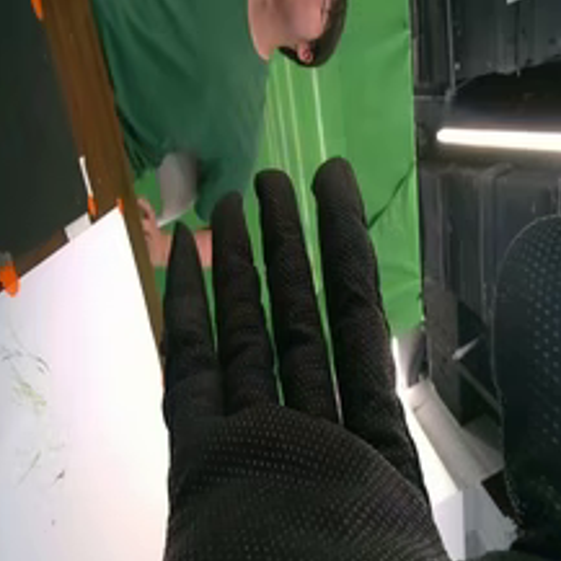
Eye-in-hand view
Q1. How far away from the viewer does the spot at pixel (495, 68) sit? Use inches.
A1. Somewhere near 80.9 in.

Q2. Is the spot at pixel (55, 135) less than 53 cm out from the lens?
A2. Yes.

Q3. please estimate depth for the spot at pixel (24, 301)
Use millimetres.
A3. The depth is 209 mm.

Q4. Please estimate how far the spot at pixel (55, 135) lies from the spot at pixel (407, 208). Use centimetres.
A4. Approximately 153.8 cm.

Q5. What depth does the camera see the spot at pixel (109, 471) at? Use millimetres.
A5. About 273 mm.

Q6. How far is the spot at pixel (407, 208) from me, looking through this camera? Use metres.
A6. 1.529 m from the camera.

